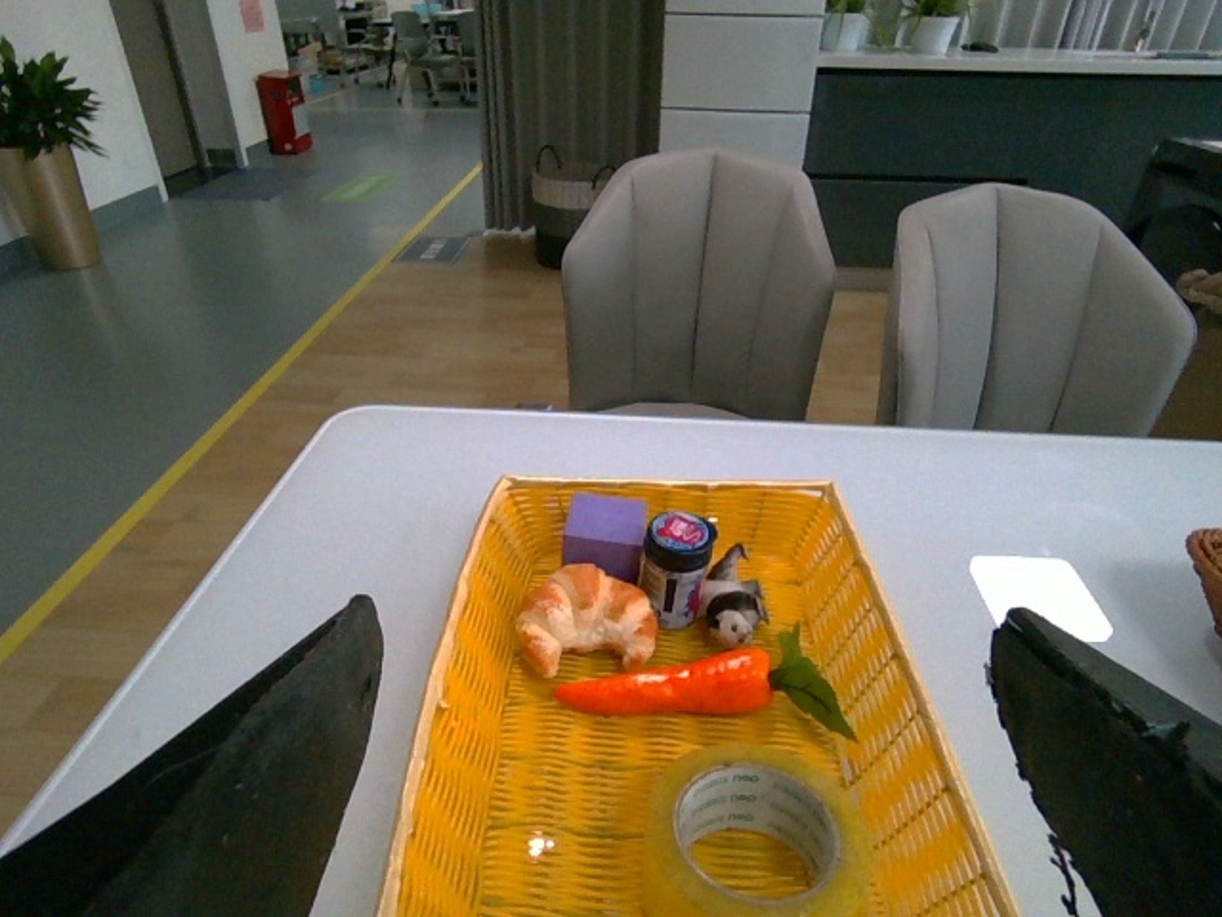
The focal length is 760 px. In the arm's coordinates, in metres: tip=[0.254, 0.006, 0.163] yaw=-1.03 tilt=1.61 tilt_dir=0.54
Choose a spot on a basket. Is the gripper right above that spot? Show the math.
Basket: pixel (510, 768)
Spot straight below the gripper: below the picture
Offset right in the picture ~ -0.058 m
Offset up in the picture ~ 0.243 m
Picture right, in the arm's axes = (cos(yaw), sin(yaw)) = (cos(-1.03), sin(-1.03)) = (0.515, -0.857)
Picture up, in the arm's axes = (-sin(yaw), cos(yaw)) = (0.857, 0.515)
Move = offset right * picture right + offset up * picture up = -0.058 * (0.515, -0.857) + 0.243 * (0.857, 0.515) = (0.178, 0.175) m
Target = tip + move = (0.254, 0.006) + (0.178, 0.175) = (0.432, 0.181) m
Distance to move = sqrt(0.178**2 + 0.175**2) = 0.250 m
Lined up (within 0.02 m)? 0.250 >= 0.02, so no
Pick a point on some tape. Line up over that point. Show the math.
Tape: pixel (718, 788)
Spot straight below the gripper: below the picture
Offset right in the picture ~ 0.060 m
Offset up in the picture ~ 0.207 m
Picture right, in the arm's axes = (cos(yaw), sin(yaw)) = (cos(-1.03), sin(-1.03)) = (0.515, -0.857)
Picture up, in the arm's axes = (-sin(yaw), cos(yaw)) = (0.857, 0.515)
Move = offset right * picture right + offset up * picture up = 0.060 * (0.515, -0.857) + 0.207 * (0.857, 0.515) = (0.208, 0.055) m
Target = tip + move = (0.254, 0.006) + (0.208, 0.055) = (0.462, 0.061) m
Distance to move = sqrt(0.208**2 + 0.055**2) = 0.215 m
Lined up to begin with (within 0.02 m)? 0.215 >= 0.02, so no
